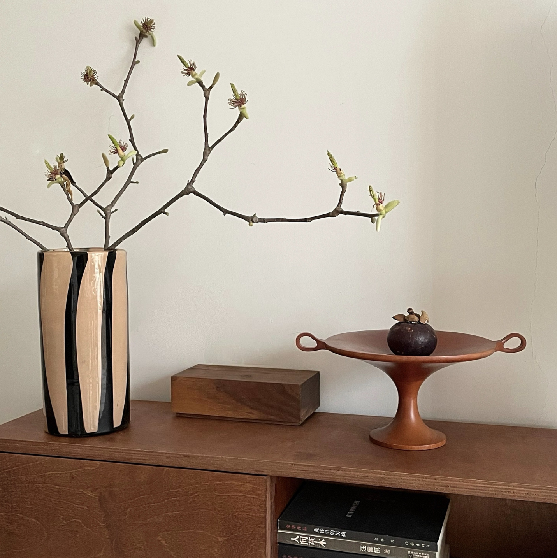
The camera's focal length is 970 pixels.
<question>From where this photo was taken, how far away is the magnolia branch seen at column 217, row 206?
A) 41.6 ft
B) 19.4 ft
C) 4.2 ft
D) 9.0 ft</question>
<answer>C)</answer>
<question>From where this photo was taken, how far away is the wooden box lid seen at column 245, row 393?
A) 6.6 ft
B) 9.9 ft
C) 2.9 ft
D) 4.4 ft</question>
<answer>D)</answer>
<question>From where this photo was taken, how far away is the dark mangosteen fruit seen at column 412, row 335?
A) 4.0 ft
B) 7.9 ft</question>
<answer>A)</answer>
<question>From where this photo was taken, how far away is the book spine seen at column 359, row 536?
A) 2.3 ft
B) 3.9 ft</question>
<answer>B)</answer>
